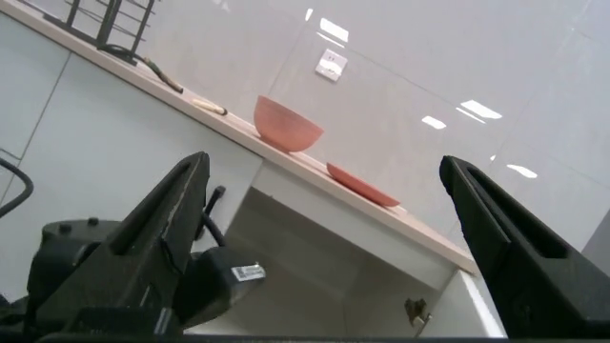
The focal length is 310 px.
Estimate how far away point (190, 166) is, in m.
0.11
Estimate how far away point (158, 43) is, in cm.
114.7
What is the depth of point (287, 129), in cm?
57.1
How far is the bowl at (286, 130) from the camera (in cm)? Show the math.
Actual size ≈ 12.7 cm
Edge pixels: (255, 113), (312, 145)
Size in the image = sqrt((312 - 255)^2 + (145 - 113)^2) = 65 px
Depth = focal length * actual size / size in the image = 310 * 12.7 / 65 = 60.6 cm
